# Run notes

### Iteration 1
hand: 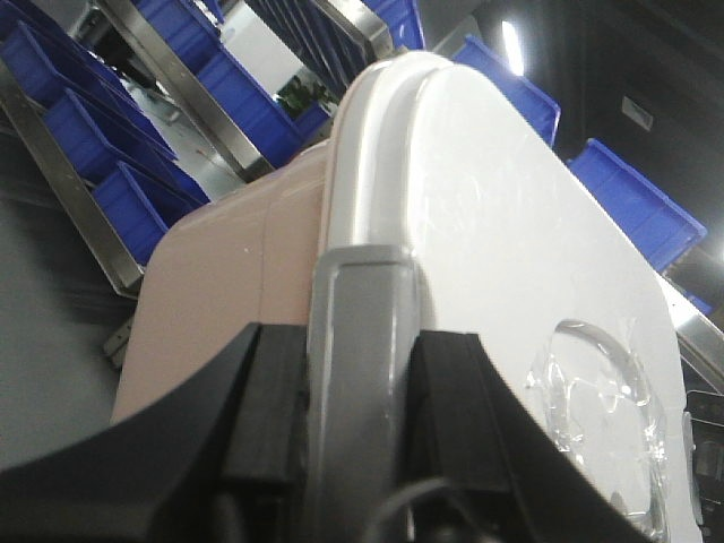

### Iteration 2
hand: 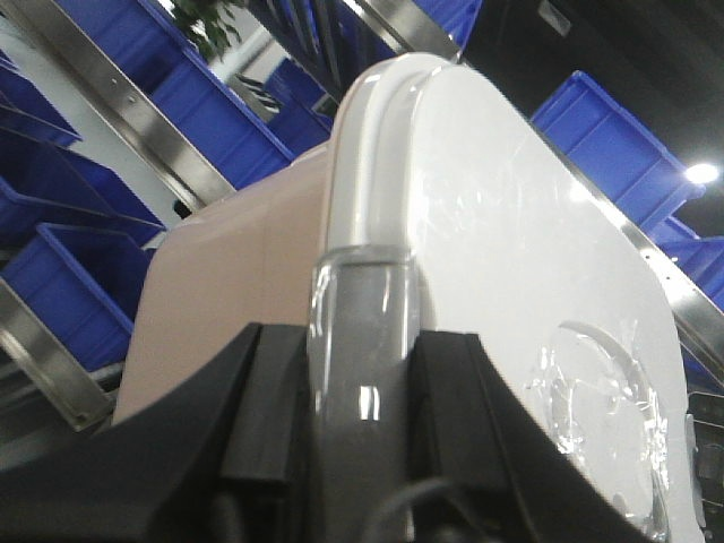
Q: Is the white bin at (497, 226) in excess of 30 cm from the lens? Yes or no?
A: no
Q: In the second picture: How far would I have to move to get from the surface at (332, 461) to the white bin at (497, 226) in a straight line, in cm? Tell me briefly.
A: Approximately 11.1 cm.
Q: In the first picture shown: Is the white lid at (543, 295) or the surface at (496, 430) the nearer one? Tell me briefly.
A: The surface at (496, 430), I think.
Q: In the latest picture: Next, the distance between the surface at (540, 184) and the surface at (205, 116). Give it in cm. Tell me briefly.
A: Estimated: 101.3 cm.
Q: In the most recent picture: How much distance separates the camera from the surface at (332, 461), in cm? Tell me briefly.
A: 9.5 cm or so.
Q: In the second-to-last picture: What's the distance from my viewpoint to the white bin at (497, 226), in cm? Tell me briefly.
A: Its depth is about 19.8 cm.
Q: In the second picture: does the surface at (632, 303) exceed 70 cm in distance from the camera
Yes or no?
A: no
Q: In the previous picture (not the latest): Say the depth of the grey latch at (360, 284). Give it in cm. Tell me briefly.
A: Maybe 12.3 cm.
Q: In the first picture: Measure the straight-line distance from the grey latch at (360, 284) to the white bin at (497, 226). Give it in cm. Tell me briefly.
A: My estimate is 9.2 cm.
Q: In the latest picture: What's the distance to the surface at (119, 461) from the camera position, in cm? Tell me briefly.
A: 6.6 cm or so.
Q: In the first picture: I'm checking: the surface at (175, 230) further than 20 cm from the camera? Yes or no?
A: yes
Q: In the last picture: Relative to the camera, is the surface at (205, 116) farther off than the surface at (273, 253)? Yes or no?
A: yes
